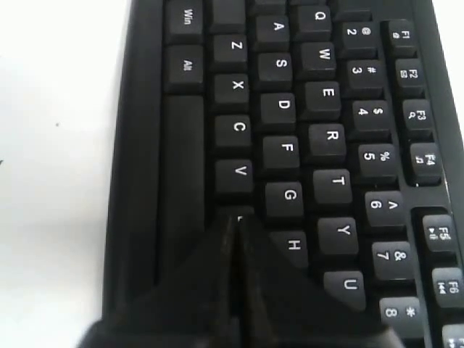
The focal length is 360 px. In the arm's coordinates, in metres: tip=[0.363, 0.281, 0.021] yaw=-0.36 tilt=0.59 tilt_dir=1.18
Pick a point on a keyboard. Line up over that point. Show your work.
Keyboard: at (301, 115)
Spot straight below the gripper: (234, 258)
Error right in the picture: about 0.028 m
Error up in the picture: about 0.058 m
Picture right, in the arm's axes = (cos(yaw), sin(yaw)) = (cos(-0.36), sin(-0.36)) = (0.936, -0.352)
Picture up, in the arm's axes = (-sin(yaw), cos(yaw)) = (0.352, 0.936)
Move = error right * picture right + error up * picture up = 0.028 * (0.936, -0.352) + 0.058 * (0.352, 0.936) = (0.047, 0.044) m
Goal = tip + move = (0.363, 0.281) + (0.047, 0.044) = (0.410, 0.325) m
Distance to move = sqrt(0.047^2 + 0.044^2) = 0.064 m
Lined up before moving (within 0.02 m)? 0.064 >= 0.02, so no
